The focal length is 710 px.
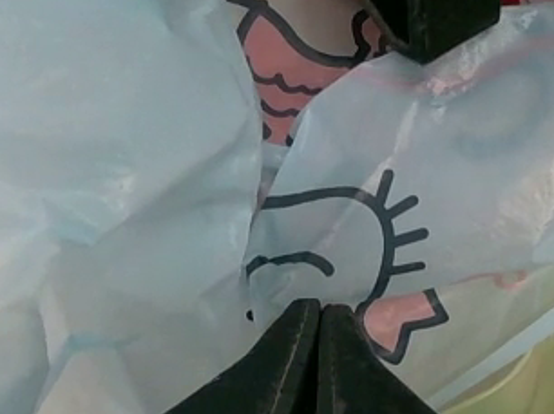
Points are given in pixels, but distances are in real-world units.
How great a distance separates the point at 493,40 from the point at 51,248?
124 millimetres

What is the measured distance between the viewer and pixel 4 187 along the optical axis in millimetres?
192

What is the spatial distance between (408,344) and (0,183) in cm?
11.3

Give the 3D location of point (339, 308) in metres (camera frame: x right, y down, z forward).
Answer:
(0.013, 0.020, 0.142)

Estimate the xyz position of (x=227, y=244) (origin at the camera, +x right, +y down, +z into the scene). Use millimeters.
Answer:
(-12, 10, 180)

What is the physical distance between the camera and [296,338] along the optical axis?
0.393ft

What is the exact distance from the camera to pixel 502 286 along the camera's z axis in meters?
0.162

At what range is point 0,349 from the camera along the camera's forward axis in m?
0.182

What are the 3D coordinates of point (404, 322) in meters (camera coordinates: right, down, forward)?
(0.029, 0.026, 0.158)

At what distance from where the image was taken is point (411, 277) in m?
0.161

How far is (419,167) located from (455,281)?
0.092 feet

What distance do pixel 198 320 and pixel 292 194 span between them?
0.041m

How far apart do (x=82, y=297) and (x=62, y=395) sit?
0.025 metres

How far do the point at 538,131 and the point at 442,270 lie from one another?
4.2cm

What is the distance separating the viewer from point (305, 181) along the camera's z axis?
0.561 feet

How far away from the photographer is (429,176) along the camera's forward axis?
0.541 ft

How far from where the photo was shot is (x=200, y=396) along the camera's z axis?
9.5 centimetres

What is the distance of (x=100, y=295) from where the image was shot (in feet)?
0.612
